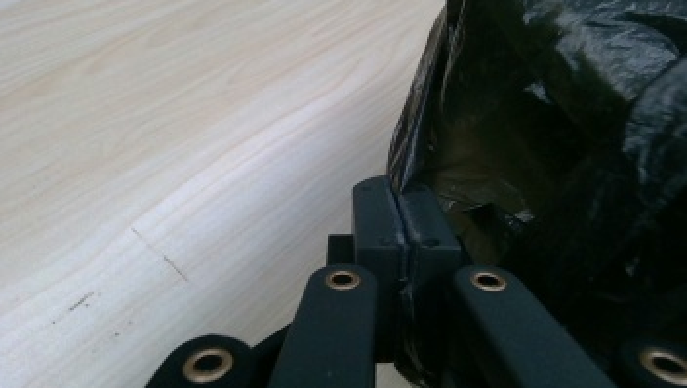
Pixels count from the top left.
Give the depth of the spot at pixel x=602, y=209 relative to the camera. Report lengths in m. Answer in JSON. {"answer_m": 0.078}
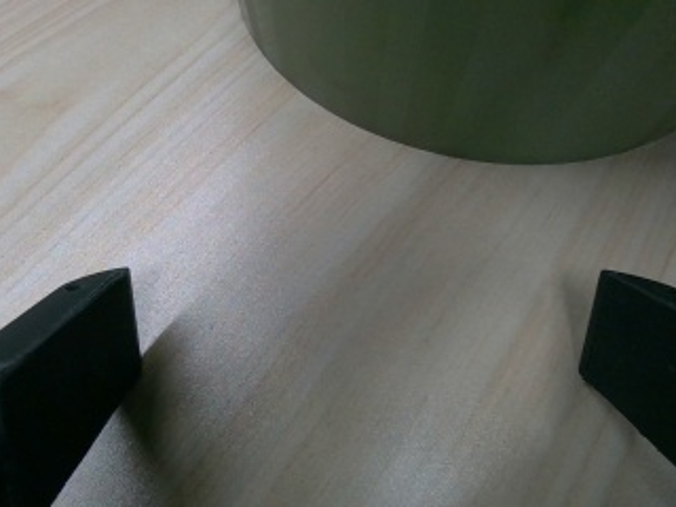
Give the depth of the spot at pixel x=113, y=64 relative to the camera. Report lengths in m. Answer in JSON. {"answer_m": 0.135}
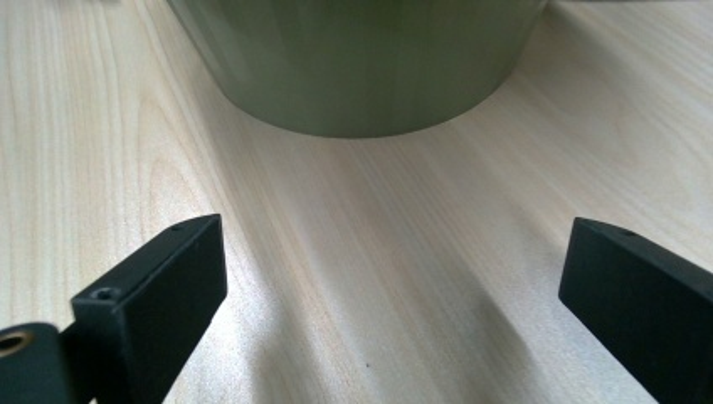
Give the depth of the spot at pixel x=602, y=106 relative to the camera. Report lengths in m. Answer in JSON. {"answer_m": 0.153}
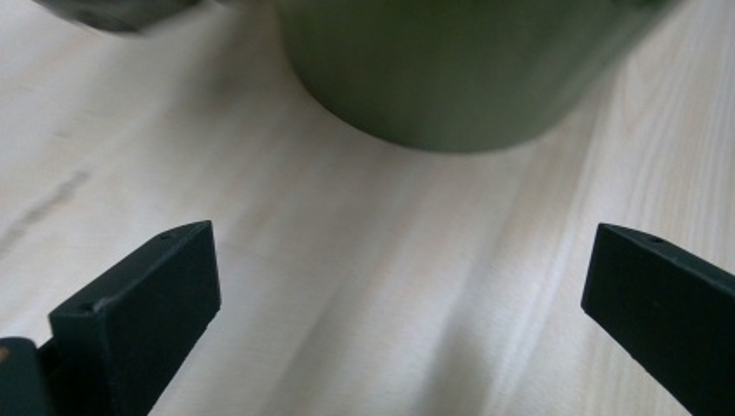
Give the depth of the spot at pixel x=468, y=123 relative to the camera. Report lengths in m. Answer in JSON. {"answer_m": 0.149}
